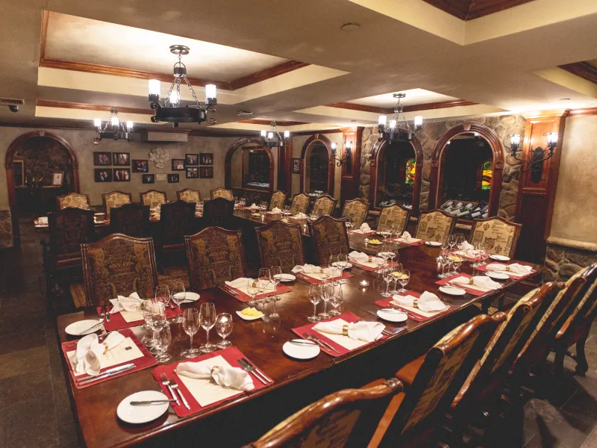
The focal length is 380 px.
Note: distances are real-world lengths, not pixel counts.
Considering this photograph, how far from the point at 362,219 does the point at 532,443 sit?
386 centimetres

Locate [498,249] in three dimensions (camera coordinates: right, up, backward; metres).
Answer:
(2.14, -0.27, -4.16)

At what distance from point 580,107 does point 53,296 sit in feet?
22.5

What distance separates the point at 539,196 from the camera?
5.17 metres

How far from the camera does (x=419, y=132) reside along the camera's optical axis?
686 centimetres

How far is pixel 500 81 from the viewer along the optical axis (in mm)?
3397

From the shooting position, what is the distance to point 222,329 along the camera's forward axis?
1807mm

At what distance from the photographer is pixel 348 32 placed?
219 cm

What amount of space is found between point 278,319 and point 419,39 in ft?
6.15

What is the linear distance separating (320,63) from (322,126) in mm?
5661

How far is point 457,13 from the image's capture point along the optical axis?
2333 mm

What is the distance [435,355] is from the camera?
1.26m

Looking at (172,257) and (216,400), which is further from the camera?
(172,257)

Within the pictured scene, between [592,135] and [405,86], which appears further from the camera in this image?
[592,135]

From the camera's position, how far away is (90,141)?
8890 millimetres

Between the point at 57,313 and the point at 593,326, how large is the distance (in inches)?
241

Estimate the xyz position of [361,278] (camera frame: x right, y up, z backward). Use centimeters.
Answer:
(48, -42, -292)

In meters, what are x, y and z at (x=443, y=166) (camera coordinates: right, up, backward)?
(2.50, 0.99, -6.64)

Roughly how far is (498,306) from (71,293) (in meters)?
4.74

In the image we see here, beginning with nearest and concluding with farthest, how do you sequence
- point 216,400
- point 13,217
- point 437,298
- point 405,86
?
point 216,400 < point 437,298 < point 405,86 < point 13,217

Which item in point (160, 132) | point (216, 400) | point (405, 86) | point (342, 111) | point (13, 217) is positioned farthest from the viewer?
point (160, 132)

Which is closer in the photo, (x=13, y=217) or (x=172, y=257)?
(x=172, y=257)

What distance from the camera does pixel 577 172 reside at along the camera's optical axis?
16.4ft
